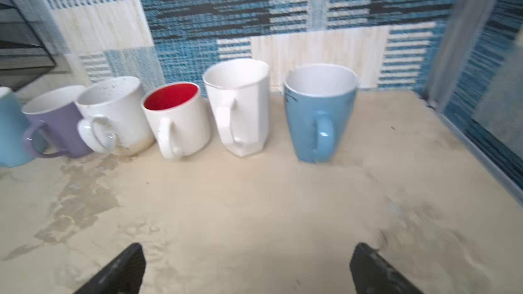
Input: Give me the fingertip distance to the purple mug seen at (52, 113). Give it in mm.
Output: 358 mm
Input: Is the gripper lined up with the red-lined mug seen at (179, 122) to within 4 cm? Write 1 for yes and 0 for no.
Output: 0
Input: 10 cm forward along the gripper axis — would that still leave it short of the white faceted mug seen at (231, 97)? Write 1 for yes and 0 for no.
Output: 1
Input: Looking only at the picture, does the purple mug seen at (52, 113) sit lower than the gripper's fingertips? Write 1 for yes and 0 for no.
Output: 0
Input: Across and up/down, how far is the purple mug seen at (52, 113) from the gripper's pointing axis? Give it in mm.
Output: 276 mm left, 22 mm down
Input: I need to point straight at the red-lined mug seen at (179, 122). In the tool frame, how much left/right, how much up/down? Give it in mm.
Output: 89 mm left, 25 mm down
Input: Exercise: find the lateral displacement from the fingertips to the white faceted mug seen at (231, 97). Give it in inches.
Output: 0.6 in left
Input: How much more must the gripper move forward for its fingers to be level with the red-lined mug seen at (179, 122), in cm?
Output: 20.1 cm
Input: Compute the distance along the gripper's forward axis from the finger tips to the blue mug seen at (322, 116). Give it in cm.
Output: 13.8 cm
